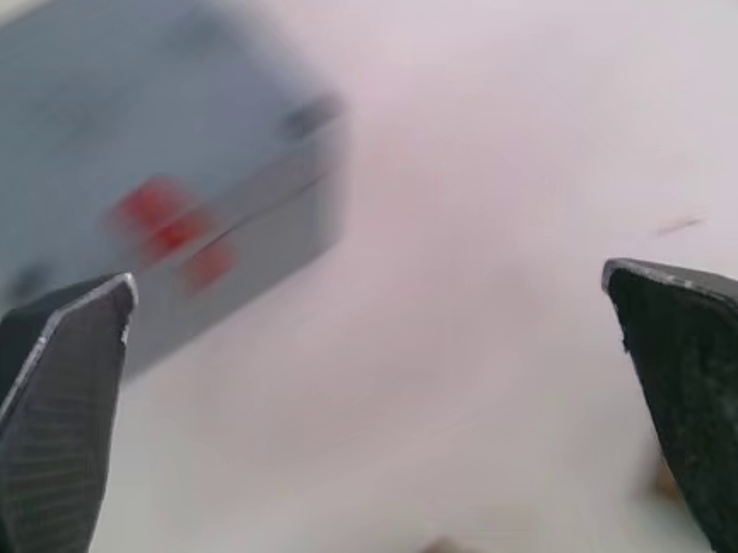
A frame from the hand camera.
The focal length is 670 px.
Camera-to-pixel (684, 219) range? -> Pixel (684, 219) sits about 18.6 cm away.
Is the separation between pixel (64, 113) and the camera under 9 cm? Return a boolean. -> False
Given pixel (142, 57) and pixel (60, 349), return the one farther from the camera. -> I think pixel (142, 57).
From the camera, how far is pixel (251, 231)? -> I'd say 14.9 cm.
I'm checking: pixel (176, 162) further than 30 cm from the camera? Return a boolean. -> False
